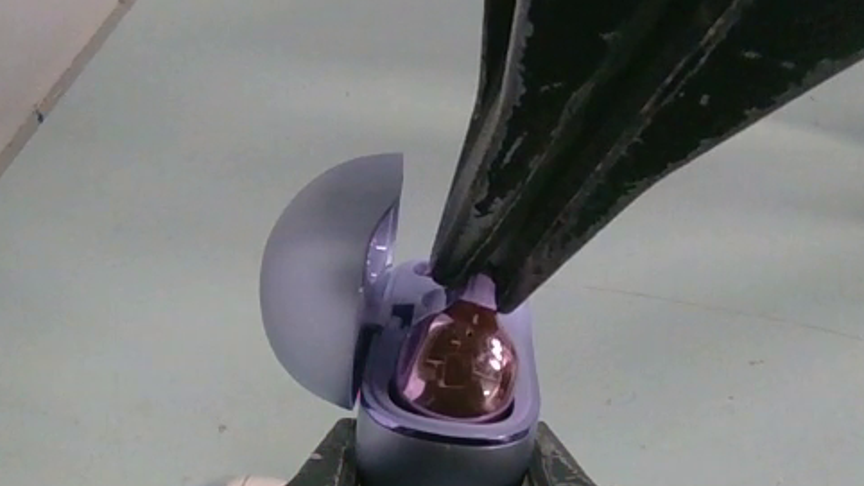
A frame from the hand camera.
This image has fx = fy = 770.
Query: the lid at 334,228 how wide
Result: 0.018 metres
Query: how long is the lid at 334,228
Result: 0.036 metres
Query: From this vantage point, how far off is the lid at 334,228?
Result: 0.117 metres
